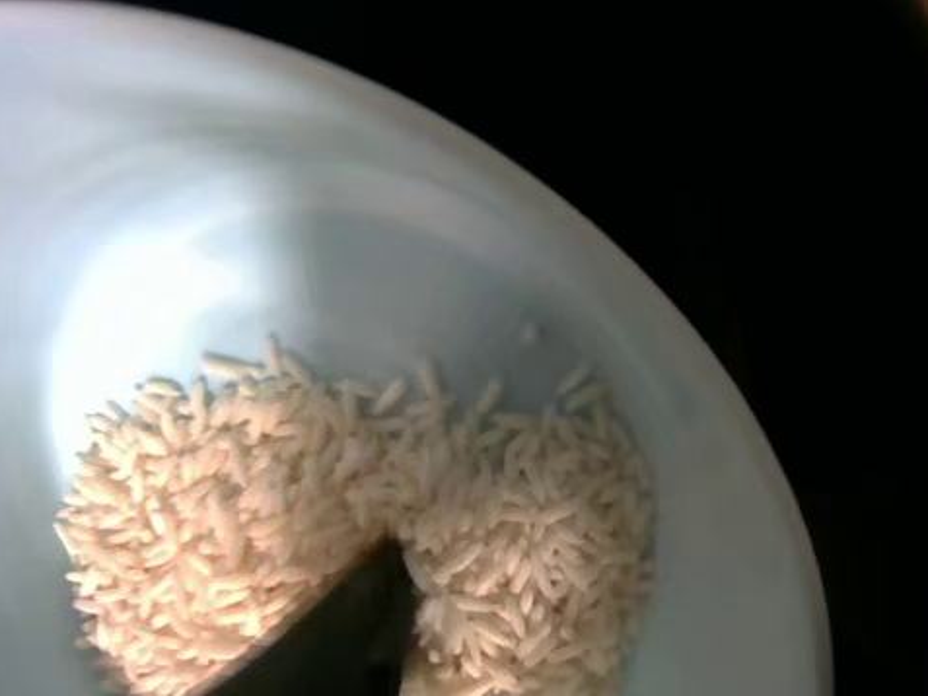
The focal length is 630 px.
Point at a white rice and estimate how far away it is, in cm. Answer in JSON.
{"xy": [249, 481], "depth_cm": 8.8}
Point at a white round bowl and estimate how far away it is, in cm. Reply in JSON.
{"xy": [197, 193], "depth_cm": 8.1}
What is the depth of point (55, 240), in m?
0.083
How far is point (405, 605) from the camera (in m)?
0.089
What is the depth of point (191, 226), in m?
0.083
